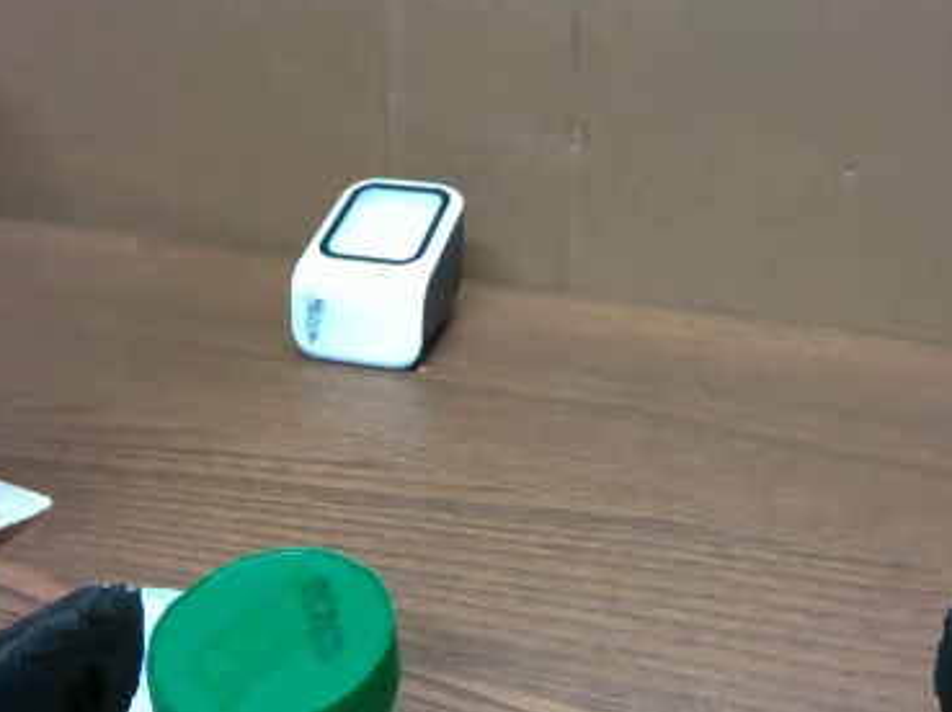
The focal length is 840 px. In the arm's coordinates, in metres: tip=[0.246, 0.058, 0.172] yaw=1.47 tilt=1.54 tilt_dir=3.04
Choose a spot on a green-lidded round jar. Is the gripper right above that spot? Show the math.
Green-lidded round jar: at (272, 648)
Going straight down, the gripper lands: below the picture
Error right in the picture ~ -0.070 m
Error up in the picture ~ 0.092 m
Picture right, in the arm's axes = (cos(yaw), sin(yaw)) = (cos(1.47), sin(1.47)) = (0.101, 0.995)
Picture up, in the arm's axes = (-sin(yaw), cos(yaw)) = (-0.995, 0.101)
Move = error right * picture right + error up * picture up = -0.070 * (0.101, 0.995) + 0.092 * (-0.995, 0.101) = (-0.099, -0.060) m
Target = tip + move = (0.246, 0.058) + (-0.099, -0.060) = (0.147, -0.002) m
Length of the move = sqrt((-0.099)**2 + (-0.060)**2) = 0.116 m
Lined up (within 0.02 m)? 0.116 >= 0.02, so no
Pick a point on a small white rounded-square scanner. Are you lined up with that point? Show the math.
Small white rounded-square scanner: at (380, 267)
Going straight down, the gripper lands: below the picture
Error right in the picture ~ -0.100 m
Error up in the picture ~ 0.417 m
Picture right, in the arm's axes = (cos(yaw), sin(yaw)) = (cos(1.47), sin(1.47)) = (0.101, 0.995)
Picture up, in the arm's axes = (-sin(yaw), cos(yaw)) = (-0.995, 0.101)
Move = error right * picture right + error up * picture up = -0.100 * (0.101, 0.995) + 0.417 * (-0.995, 0.101) = (-0.425, -0.057) m
Target = tip + move = (0.246, 0.058) + (-0.425, -0.057) = (-0.179, 0.001) m
Length of the move = sqrt((-0.425)**2 + (-0.057)**2) = 0.429 m
Lined up (within 0.02 m)? 0.429 >= 0.02, so no
